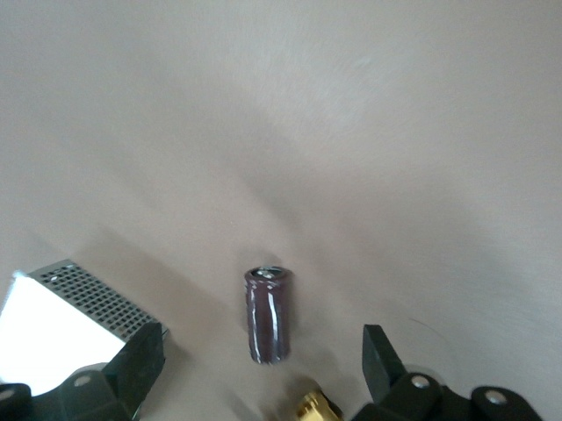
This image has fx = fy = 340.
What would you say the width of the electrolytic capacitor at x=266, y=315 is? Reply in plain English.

The electrolytic capacitor at x=266, y=315 measures 29 millimeters across.

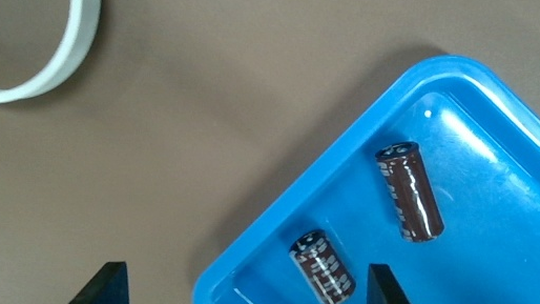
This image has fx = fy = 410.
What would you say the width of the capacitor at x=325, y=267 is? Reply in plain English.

The capacitor at x=325, y=267 measures 26 millimeters across.

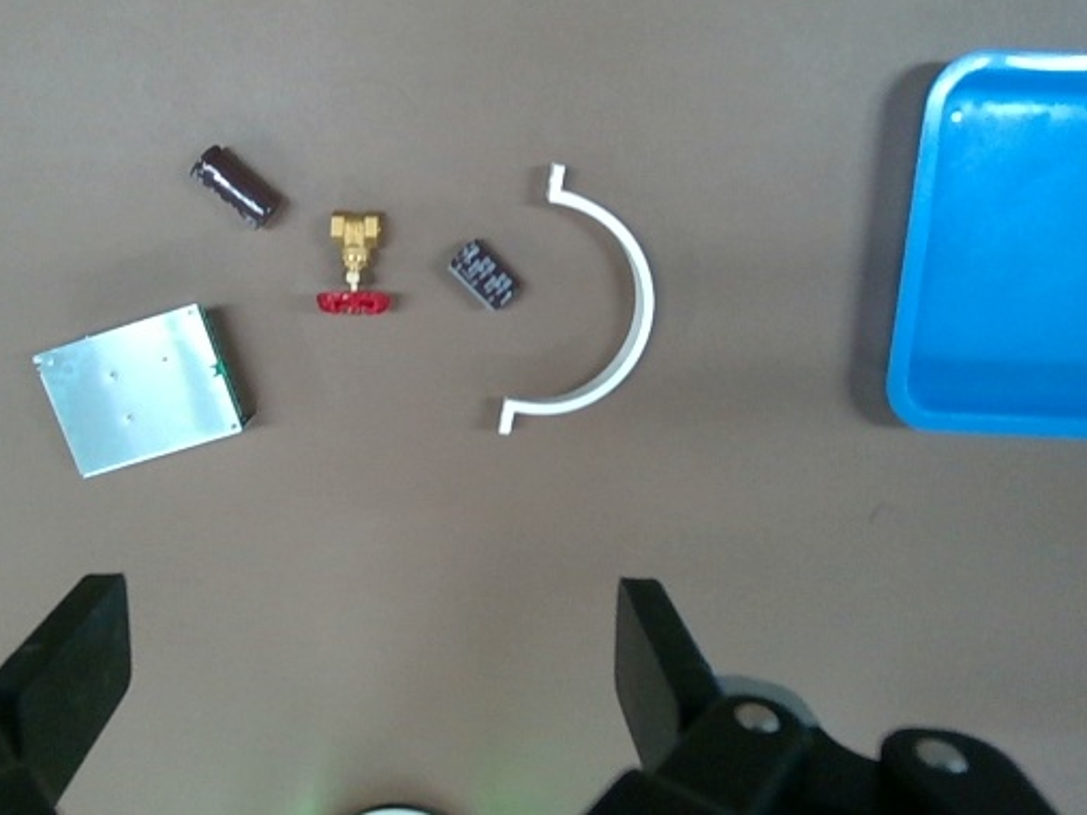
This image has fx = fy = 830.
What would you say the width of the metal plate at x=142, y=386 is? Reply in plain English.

The metal plate at x=142, y=386 measures 136 millimeters across.

